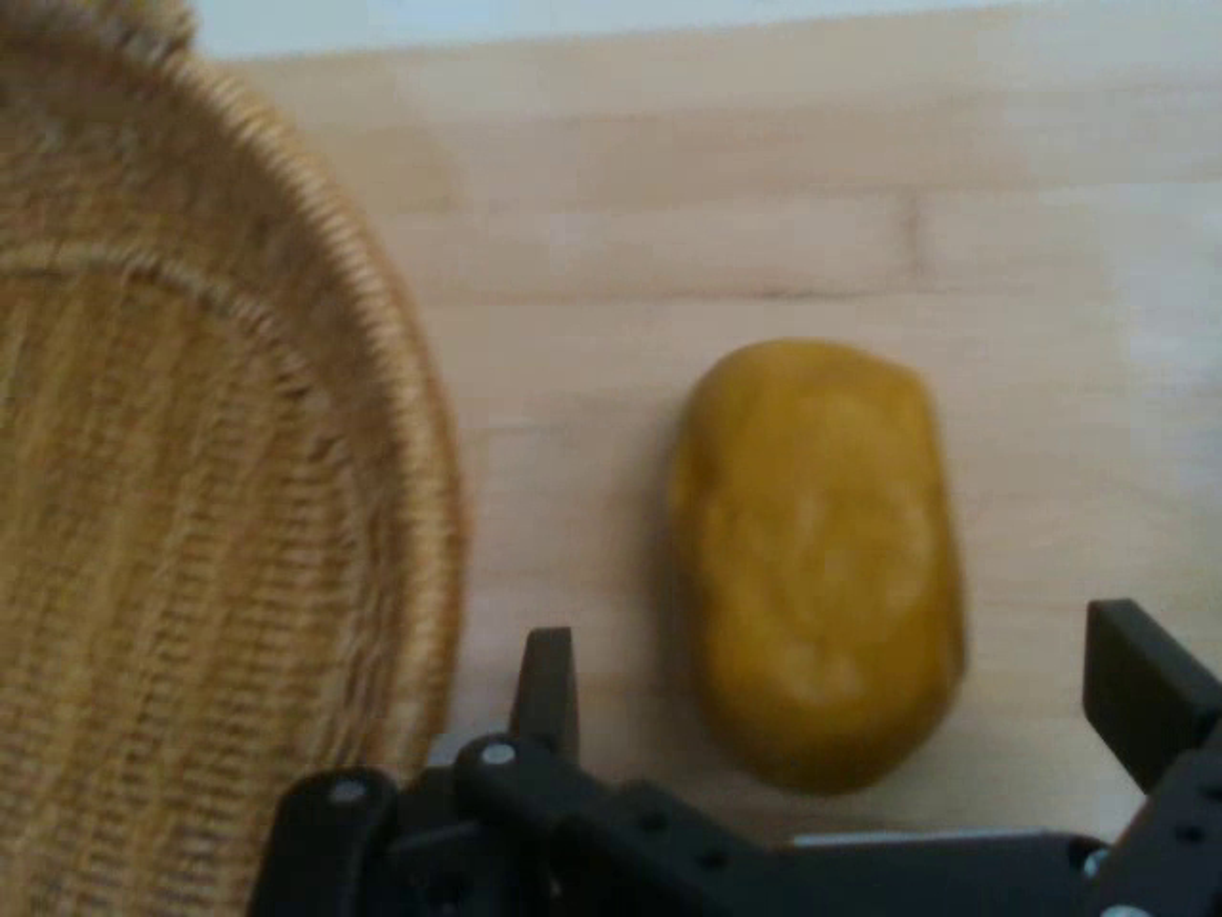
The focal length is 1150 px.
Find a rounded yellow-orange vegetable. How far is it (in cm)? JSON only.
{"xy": [818, 560], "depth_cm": 21.4}
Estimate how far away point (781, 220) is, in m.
0.27
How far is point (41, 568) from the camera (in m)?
0.29
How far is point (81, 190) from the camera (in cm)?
29.6
